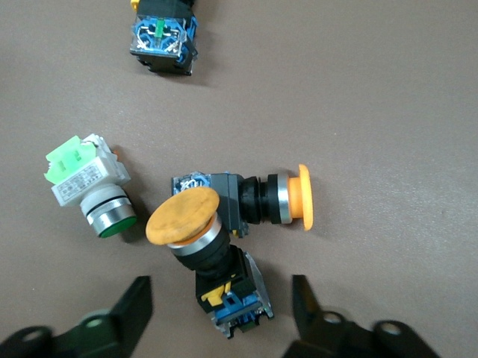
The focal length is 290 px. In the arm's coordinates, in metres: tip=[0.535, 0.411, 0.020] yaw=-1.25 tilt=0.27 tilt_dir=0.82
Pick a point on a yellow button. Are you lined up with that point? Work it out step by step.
Yellow button: at (213, 261)
Where the gripper would land: (221, 285)
Gap right in the image ≈ 0.002 m
Gap up in the image ≈ 0.017 m
Image right, in the arm's axes = (cos(yaw), sin(yaw)) = (cos(-1.25), sin(-1.25)) = (0.315, -0.949)
Image up, in the arm's axes = (-sin(yaw), cos(yaw)) = (0.949, 0.315)
Move = gap right × image right + gap up × image up = 0.002 × (0.315, -0.949) + 0.017 × (0.949, 0.315) = (0.017, 0.003) m
New position = tip + move = (0.535, 0.411) + (0.017, 0.003) = (0.552, 0.414) m
Length of the move = √(0.017² + 0.003²) = 0.017 m
Lined up (within 0.02 m)? 0.017 < 0.02, so yes
